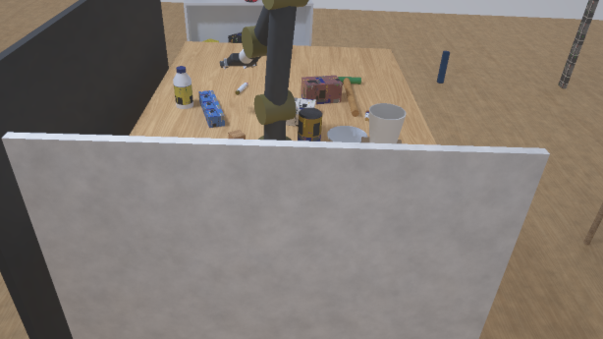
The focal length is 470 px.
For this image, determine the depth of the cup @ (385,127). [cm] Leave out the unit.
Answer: 115
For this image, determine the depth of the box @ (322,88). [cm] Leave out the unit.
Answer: 159
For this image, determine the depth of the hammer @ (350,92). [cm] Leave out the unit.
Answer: 165
